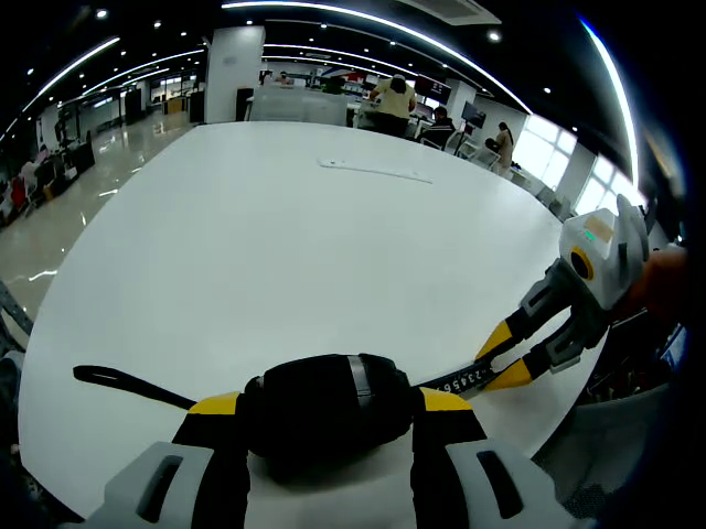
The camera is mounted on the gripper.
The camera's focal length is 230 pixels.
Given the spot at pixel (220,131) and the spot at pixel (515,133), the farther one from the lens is the spot at pixel (515,133).
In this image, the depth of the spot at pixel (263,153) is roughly 0.47 m.
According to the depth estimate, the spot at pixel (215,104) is 3.32 m from the camera.
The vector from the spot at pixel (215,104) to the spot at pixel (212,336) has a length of 5.50 m.
